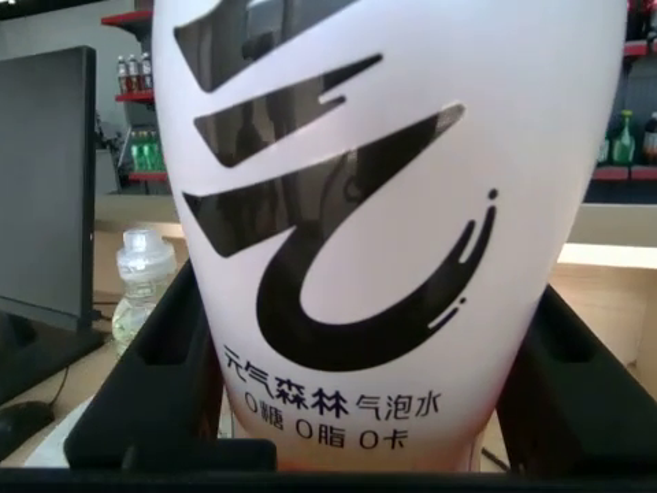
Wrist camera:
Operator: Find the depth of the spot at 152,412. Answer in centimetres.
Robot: It's 6.8 centimetres away.
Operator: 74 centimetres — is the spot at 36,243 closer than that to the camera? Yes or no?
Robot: Yes
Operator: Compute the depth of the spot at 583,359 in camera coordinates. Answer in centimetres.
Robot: About 8.1 centimetres.
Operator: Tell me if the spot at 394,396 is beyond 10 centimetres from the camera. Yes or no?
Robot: No
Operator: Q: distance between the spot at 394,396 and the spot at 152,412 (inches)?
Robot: About 1.5 inches.
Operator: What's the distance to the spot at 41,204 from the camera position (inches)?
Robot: It's 17.3 inches away.
